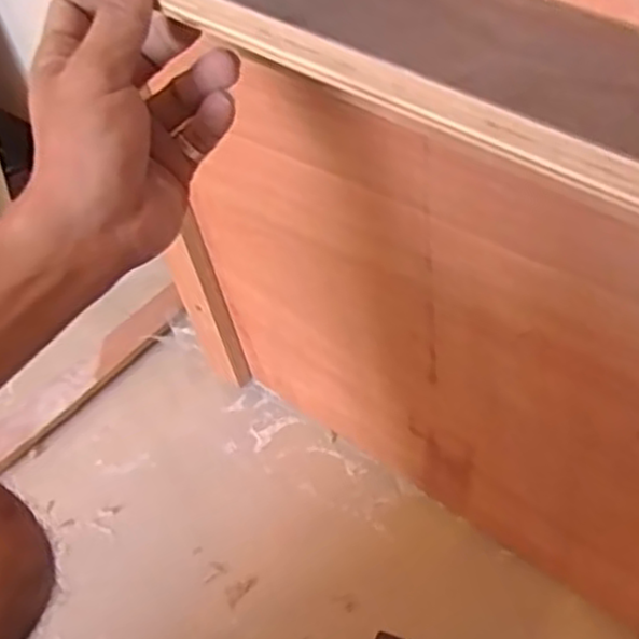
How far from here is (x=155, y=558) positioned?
0.776 m

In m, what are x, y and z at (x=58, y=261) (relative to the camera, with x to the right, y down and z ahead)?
(-0.115, -0.024, 0.380)

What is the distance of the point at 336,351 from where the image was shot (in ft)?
2.332

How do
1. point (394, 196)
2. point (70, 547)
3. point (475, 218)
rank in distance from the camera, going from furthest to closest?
point (70, 547), point (394, 196), point (475, 218)

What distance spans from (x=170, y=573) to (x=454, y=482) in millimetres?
297

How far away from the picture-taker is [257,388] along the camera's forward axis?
3.016 ft

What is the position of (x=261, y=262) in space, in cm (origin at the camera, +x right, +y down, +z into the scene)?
(-4.8, -4.9, 71.8)

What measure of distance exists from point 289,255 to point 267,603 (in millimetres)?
333

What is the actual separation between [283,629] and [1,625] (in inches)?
14.15

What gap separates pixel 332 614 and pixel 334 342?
0.855 ft

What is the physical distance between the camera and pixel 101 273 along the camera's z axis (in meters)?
0.395

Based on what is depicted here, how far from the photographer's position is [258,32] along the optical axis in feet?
1.130

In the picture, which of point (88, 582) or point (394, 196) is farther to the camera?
point (88, 582)

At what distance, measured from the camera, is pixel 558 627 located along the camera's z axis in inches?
24.95

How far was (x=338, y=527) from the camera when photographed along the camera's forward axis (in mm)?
768

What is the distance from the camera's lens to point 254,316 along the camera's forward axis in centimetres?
80.1

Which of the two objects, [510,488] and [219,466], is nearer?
[510,488]

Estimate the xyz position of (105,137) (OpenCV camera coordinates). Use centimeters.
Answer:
(-9.1, -7.8, 37.0)

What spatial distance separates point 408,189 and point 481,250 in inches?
2.49

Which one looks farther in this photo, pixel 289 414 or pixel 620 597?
pixel 289 414

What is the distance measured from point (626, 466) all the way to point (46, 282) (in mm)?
367

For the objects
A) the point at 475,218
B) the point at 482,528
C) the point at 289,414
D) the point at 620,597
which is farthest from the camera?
the point at 289,414

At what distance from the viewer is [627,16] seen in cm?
31.3
